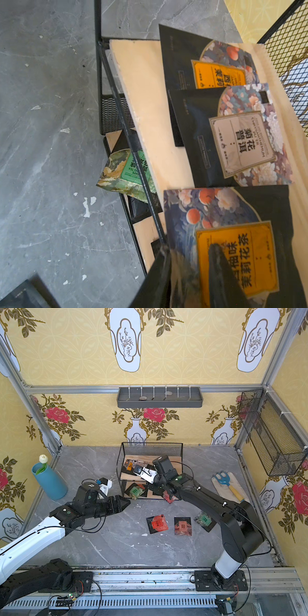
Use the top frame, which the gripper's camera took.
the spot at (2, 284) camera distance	8in.
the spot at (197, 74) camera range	4in.
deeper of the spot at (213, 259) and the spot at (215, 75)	The spot at (215, 75).
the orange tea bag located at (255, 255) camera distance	3in.
